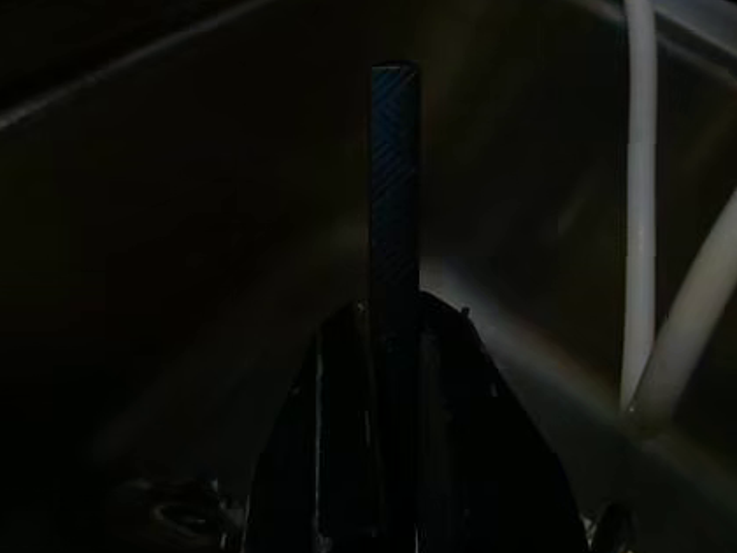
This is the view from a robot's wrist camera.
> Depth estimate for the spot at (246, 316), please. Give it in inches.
13.7 inches.
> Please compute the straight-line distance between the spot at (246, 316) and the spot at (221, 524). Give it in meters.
0.096 meters.
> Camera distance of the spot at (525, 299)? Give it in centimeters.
36.4 centimeters.
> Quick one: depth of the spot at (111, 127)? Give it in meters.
0.205 meters.
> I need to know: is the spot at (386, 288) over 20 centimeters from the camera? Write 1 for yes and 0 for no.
0
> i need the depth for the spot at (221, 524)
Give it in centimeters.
30.4 centimeters.
